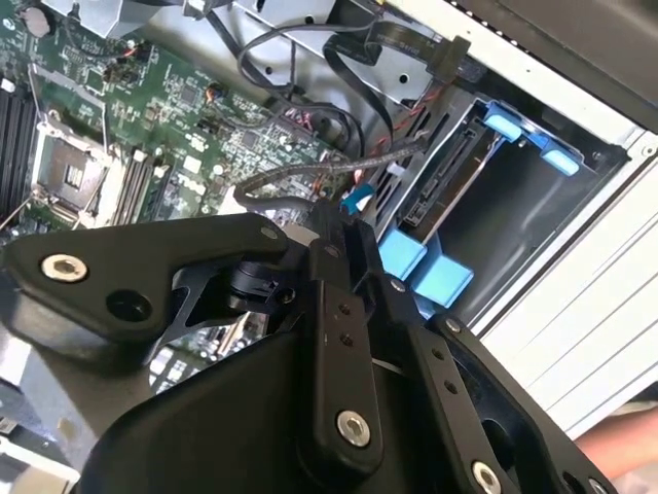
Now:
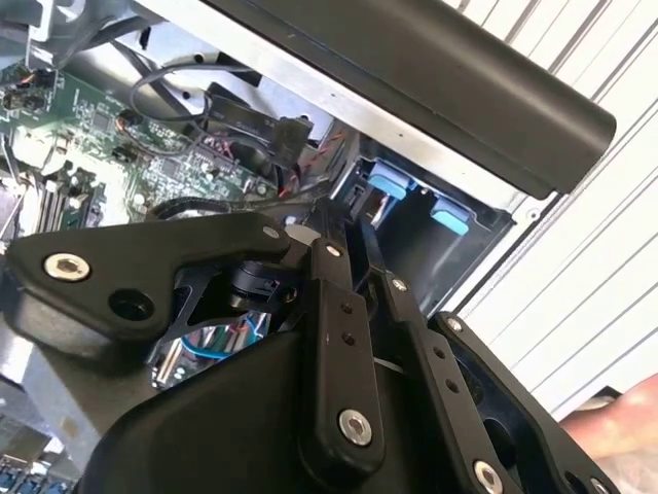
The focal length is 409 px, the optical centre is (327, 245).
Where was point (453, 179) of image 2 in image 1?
[573, 115]
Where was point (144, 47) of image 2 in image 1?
[259, 10]
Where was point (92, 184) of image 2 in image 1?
[174, 156]
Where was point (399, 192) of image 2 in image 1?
[513, 133]
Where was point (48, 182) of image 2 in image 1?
[137, 152]
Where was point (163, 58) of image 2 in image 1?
[275, 20]
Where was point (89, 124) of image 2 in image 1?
[177, 97]
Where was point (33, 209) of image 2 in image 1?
[116, 181]
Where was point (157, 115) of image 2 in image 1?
[241, 90]
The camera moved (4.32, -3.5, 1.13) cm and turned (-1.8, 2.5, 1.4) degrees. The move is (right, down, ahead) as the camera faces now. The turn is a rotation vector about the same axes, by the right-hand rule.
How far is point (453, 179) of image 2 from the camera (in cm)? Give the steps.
In image 1: (573, 115)
Lens distortion: small
Without the rotation = (573, 115) rotated by (1.8, -2.5, -1.4) degrees = (548, 98)
Disparity in x = 548 − 453 = 95 px
Pixels from centre = 548 − 327 = 221 px
Depth = (focal length × move right − pixels from centre × move ahead) ÷ disparity = (409 × 4.32 − 221 × 1.13) ÷ 95 = (1766.88 − 249.73) ÷ 95 = 1517.15 ÷ 95 = 16.0 cm
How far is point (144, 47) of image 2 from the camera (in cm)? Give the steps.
In image 1: (259, 10)
Lens distortion: small
Without the rotation = (259, 10) rotated by (1.8, -2.5, -1.4) degrees = (233, -8)
Disparity in x = 233 − 144 = 89 px
Pixels from centre = 233 − 327 = -94 px
Depth = (focal length × move right − pixels from centre × move ahead) ÷ disparity = (409 × 4.32 − (-94) × 1.13) ÷ 89 = (1766.88 − (-106.22)) ÷ 89 = 1873.1 ÷ 89 = 21.0 cm
